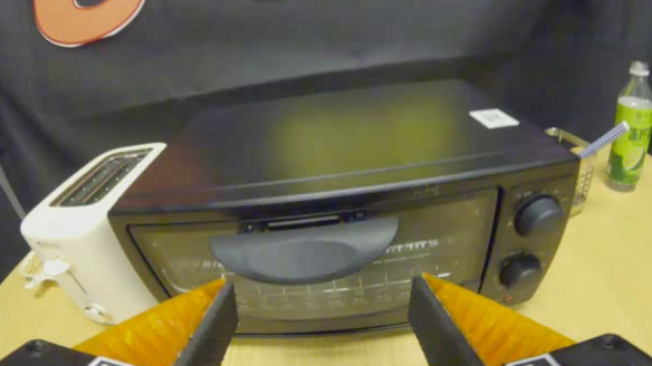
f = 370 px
Operator: Estimate the true distance between pixel <482, 89> and pixel <511, 88>.
Robot: Roughly 0.064m
Operator: How far back from the lens is pixel <322, 249>?
Robot: Roughly 0.190m
Operator: Say which is nearer to the lens: pixel <108, 159> or pixel <22, 198>.
Robot: Pixel <108, 159>
Operator: What's the distance from my viewpoint to pixel <348, 44>?
Robot: Roughly 0.553m
Operator: Tell me the distance between the camera and pixel <482, 89>.
Robot: Roughly 0.590m
